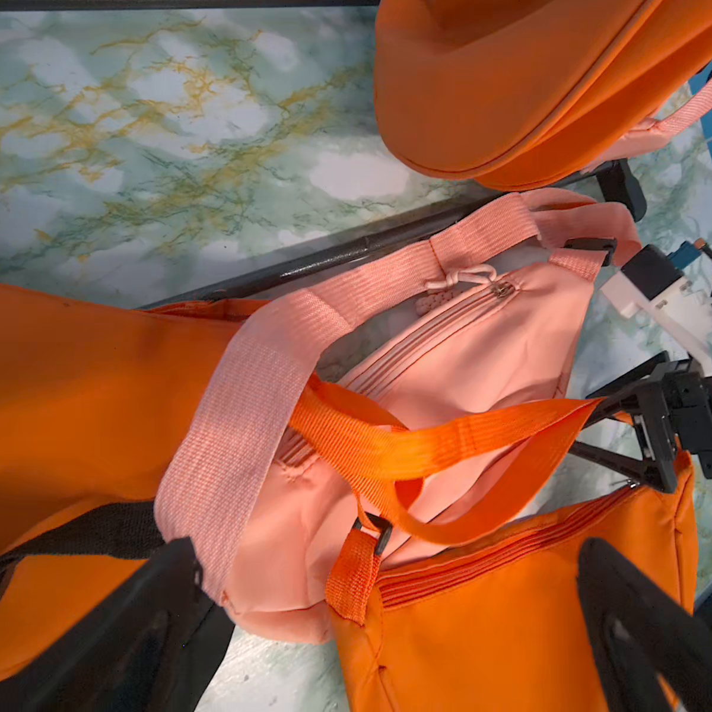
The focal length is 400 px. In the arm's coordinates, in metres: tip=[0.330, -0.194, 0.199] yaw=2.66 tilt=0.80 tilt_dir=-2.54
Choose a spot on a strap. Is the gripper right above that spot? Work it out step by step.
Strap: pixel (219, 466)
Going straight down, the gripper lands at: (270, 487)
Gap right in the image ≈ -0.030 m
Gap up in the image ≈ 0.014 m
Image right, in the arm's axes = (cos(yaw), sin(yaw)) = (cos(2.66), sin(2.66)) = (-0.886, 0.463)
Image up, in the arm's axes = (-sin(yaw), cos(yaw)) = (-0.463, -0.886)
Move = gap right × image right + gap up × image up = -0.030 × (-0.886, 0.463) + 0.014 × (-0.463, -0.886) = (0.020, -0.026) m
New position = tip + move = (0.330, -0.194) + (0.020, -0.026) = (0.350, -0.220) m
Length of the move = √(0.020² + (-0.026)²) = 0.033 m
Lined up (within 0.02 m)? 0.033 ≥ 0.02, so no
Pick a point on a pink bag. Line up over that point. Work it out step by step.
Pink bag: pixel (485, 354)
Going straight down, the gripper lands at: (270, 487)
Gap right in the image ≈ 0.150 m
Gap up in the image ≈ 0.077 m
Image right, in the arm's axes = (cos(yaw), sin(yaw)) = (cos(2.66), sin(2.66)) = (-0.886, 0.463)
Image up, in the arm's axes = (-sin(yaw), cos(yaw)) = (-0.463, -0.886)
Move = gap right × image right + gap up × image up = 0.150 × (-0.886, 0.463) + 0.077 × (-0.463, -0.886) = (-0.169, 0.001) m
New position = tip + move = (0.330, -0.194) + (-0.169, 0.001) = (0.161, -0.193) m
Length of the move = √((-0.169)² + 0.001²) = 0.169 m
Lined up already (within 0.02 m)? 0.169 ≥ 0.02, so no
